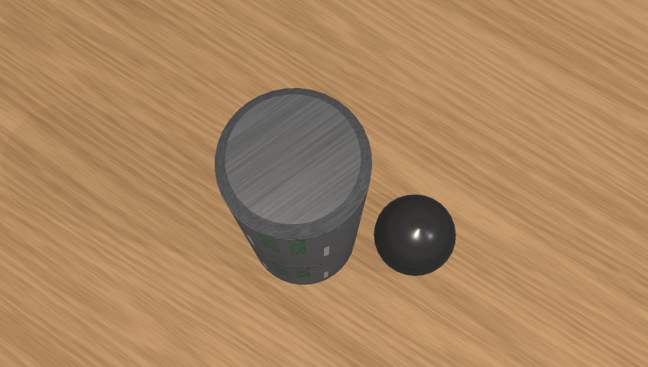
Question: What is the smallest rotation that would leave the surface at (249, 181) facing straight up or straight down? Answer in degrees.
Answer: approx. 0 deg

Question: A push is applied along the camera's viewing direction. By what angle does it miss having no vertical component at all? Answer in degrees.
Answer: approx. 75 deg

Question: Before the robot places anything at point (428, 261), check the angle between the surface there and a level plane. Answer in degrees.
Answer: approx. 52 deg

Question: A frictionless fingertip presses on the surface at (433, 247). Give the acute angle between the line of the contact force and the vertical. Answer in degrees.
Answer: approx. 35 deg

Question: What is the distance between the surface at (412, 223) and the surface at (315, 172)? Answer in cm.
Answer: approx. 10 centimeters

